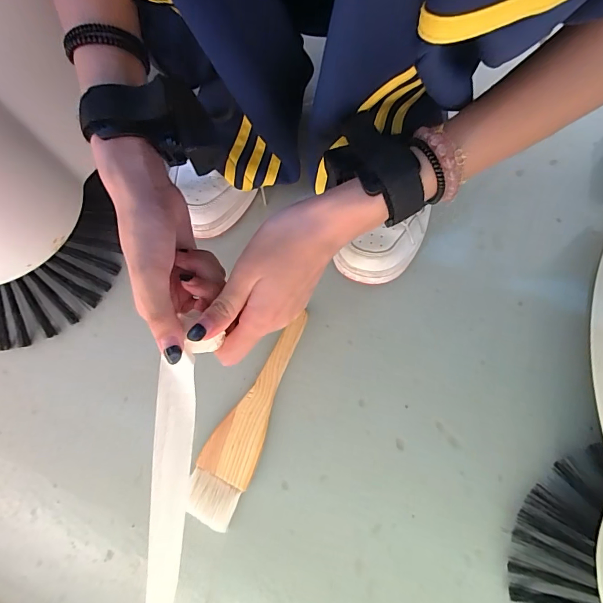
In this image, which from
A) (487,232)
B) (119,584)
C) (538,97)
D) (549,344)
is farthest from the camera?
(487,232)

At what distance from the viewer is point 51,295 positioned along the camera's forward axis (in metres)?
0.377

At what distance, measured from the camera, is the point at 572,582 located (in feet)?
0.931

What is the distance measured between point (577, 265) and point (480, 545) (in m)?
0.290

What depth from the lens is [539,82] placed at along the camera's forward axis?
0.206m

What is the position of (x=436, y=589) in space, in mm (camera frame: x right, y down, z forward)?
(109, 231, 306)

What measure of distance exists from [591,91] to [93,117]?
301mm

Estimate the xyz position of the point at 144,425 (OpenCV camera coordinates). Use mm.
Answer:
(-147, 116, 356)

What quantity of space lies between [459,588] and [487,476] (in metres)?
0.090

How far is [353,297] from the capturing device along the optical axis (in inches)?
15.21

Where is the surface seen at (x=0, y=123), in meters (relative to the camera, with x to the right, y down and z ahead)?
(-0.237, -0.140, 0.300)

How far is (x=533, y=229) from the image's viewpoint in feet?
1.353

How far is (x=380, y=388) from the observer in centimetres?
35.8

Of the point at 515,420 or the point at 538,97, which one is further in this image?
the point at 515,420

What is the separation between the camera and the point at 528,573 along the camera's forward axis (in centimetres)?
30.0

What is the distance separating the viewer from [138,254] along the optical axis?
23.7 cm

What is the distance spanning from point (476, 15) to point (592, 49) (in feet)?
0.372

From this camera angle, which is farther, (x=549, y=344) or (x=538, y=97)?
(x=549, y=344)

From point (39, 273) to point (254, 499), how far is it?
0.292 m

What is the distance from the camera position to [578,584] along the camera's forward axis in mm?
281

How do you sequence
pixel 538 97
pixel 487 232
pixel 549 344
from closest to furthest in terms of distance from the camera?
pixel 538 97
pixel 549 344
pixel 487 232

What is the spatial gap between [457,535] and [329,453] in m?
0.122
